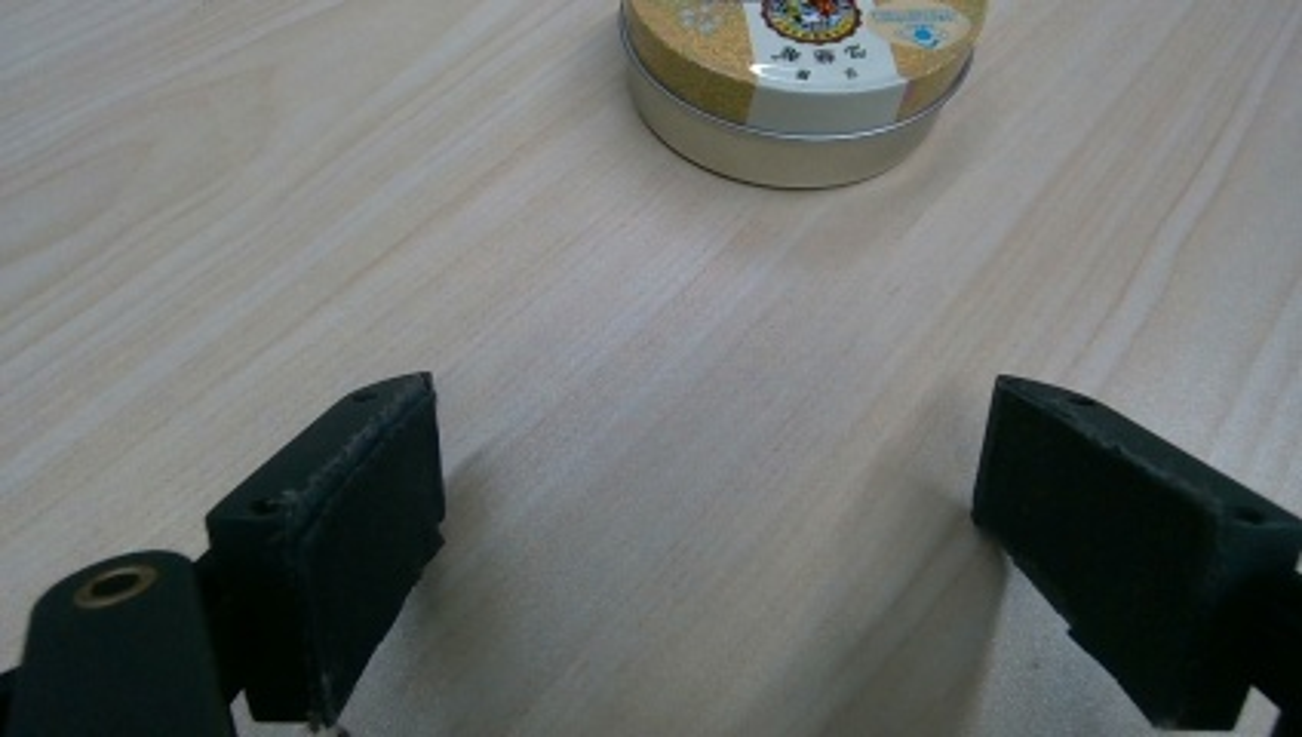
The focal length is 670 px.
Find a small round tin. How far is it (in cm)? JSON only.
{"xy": [793, 90], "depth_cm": 11.2}
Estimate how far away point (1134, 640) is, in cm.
6.8
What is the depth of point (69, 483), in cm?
10.5
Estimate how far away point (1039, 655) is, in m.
0.094
